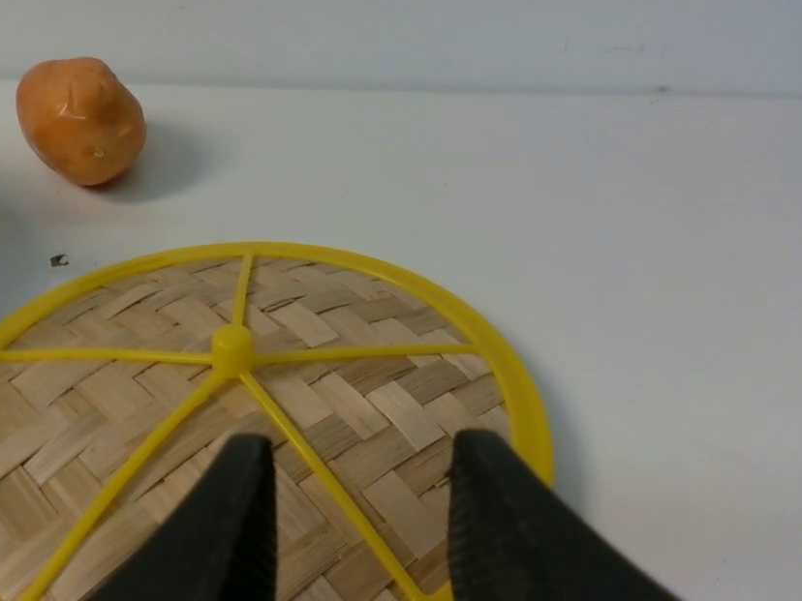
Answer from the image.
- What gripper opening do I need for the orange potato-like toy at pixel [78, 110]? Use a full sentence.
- A gripper closing on the orange potato-like toy at pixel [78, 110] needs an opening of about 7.2 cm.
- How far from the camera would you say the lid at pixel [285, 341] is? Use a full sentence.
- In camera coordinates, the lid at pixel [285, 341] has a depth of 33.7 cm.
